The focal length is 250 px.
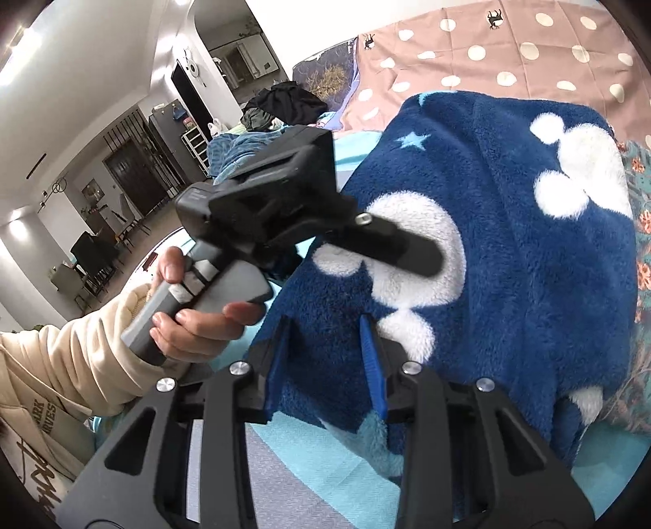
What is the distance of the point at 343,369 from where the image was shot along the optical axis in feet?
0.36

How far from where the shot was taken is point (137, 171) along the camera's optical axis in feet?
12.78

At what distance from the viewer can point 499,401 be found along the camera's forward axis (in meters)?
0.05

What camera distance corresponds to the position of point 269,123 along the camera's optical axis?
1098 mm

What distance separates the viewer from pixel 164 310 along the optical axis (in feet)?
0.41

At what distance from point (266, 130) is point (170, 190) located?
4.58 metres

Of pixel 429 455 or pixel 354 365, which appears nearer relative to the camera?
pixel 429 455

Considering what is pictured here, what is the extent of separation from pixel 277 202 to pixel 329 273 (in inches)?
1.87

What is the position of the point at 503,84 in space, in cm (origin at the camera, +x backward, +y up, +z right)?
(-44.2, 50.5, 51.3)

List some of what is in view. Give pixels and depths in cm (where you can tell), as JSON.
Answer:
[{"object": "dark blue fleece garment", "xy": [508, 252]}, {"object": "pink polka-dot cloth", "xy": [508, 53]}, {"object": "turquoise sheet", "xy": [293, 443], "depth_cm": 15.2}]

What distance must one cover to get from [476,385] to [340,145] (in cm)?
71.6

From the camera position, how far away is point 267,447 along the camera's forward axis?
0.15 metres

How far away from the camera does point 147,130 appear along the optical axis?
11.621 ft

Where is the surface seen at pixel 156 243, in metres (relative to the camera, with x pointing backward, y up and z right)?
(-2.857, 0.226, -2.321)

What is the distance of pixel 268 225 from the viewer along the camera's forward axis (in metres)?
0.10

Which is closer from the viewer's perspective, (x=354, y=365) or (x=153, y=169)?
(x=354, y=365)

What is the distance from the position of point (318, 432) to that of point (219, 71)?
338.8 cm

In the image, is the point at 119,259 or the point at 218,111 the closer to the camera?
the point at 218,111
